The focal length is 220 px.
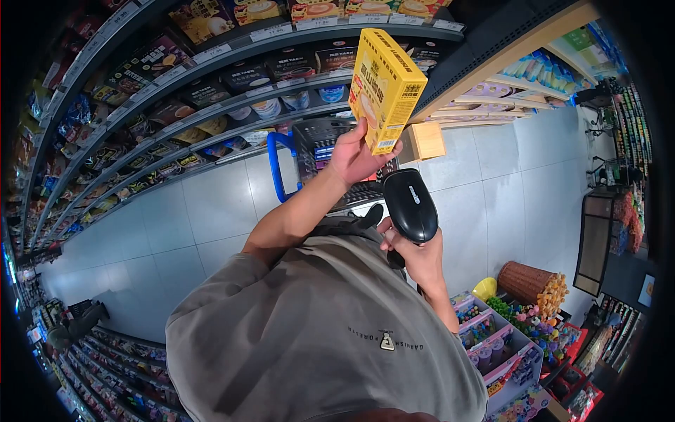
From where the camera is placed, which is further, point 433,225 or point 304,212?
point 304,212

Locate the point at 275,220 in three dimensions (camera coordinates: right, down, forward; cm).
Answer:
(-10.5, 1.7, 39.8)

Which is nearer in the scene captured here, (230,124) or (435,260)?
(435,260)

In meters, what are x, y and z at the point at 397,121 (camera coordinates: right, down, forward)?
(0.088, -0.122, 0.263)

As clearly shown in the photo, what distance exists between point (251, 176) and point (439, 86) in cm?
122.9

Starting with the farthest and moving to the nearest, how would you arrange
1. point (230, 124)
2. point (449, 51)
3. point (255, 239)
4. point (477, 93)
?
point (230, 124) → point (477, 93) → point (449, 51) → point (255, 239)

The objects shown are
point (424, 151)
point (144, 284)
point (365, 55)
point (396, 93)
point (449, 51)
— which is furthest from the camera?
point (144, 284)

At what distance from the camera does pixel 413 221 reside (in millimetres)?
259

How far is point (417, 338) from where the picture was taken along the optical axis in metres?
0.226

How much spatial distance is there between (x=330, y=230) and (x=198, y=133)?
88.8 centimetres

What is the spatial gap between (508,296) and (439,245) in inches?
79.73

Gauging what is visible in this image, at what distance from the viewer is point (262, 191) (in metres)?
1.407

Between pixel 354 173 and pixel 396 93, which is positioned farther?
pixel 354 173

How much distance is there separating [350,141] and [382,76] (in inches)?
5.34

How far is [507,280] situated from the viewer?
4.420 feet

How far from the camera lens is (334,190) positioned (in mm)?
400

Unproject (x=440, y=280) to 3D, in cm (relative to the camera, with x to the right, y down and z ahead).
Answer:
(16.4, 10.5, 28.5)

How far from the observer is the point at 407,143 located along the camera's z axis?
1.161m

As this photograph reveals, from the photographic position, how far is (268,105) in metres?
0.818

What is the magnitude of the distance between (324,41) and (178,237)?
160.7 centimetres

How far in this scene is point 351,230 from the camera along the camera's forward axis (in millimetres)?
408

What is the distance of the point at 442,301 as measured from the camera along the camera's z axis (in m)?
0.304

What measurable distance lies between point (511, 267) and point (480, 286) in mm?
347
